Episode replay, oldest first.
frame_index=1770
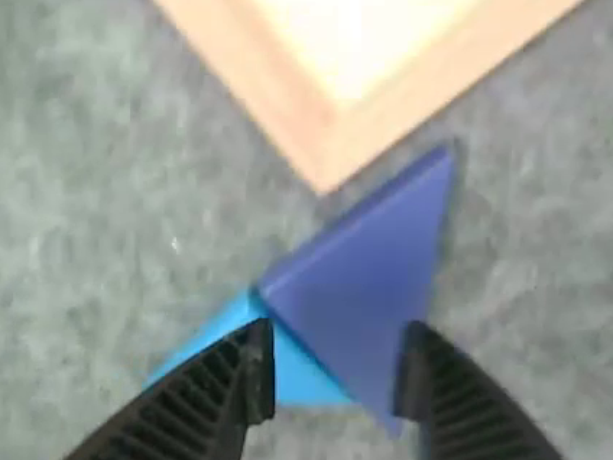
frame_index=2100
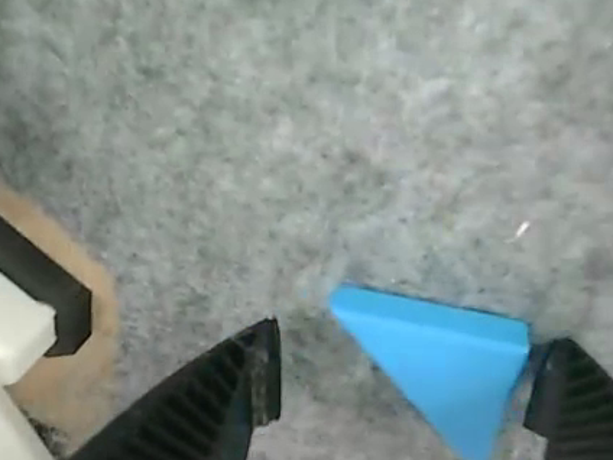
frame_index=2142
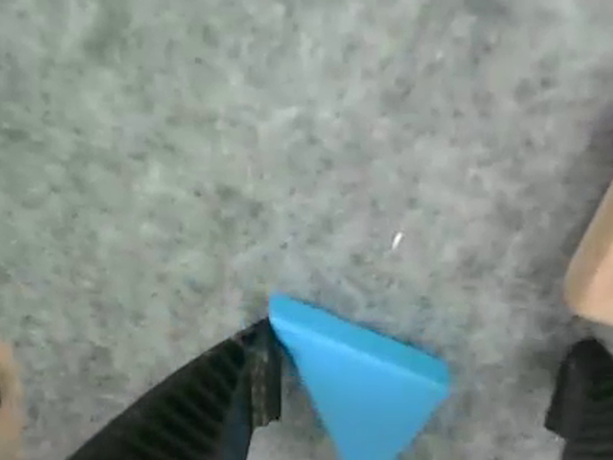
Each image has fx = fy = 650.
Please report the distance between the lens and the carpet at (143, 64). approximately 9.8 cm
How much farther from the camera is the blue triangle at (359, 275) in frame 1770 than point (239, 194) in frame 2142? 2.1 cm
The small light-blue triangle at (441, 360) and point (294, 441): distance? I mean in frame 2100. approximately 4.4 cm
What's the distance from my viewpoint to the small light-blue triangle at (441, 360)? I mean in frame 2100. approximately 11.2 cm
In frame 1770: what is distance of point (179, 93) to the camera approximately 12.2 cm
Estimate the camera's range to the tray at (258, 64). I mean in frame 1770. approximately 11.2 cm
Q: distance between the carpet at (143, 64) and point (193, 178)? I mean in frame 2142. approximately 1.9 cm
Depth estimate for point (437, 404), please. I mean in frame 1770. approximately 10.2 cm
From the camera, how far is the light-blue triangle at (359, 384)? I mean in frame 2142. approximately 11.4 cm
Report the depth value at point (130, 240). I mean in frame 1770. approximately 13.4 cm
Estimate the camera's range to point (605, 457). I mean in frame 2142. approximately 8.8 cm
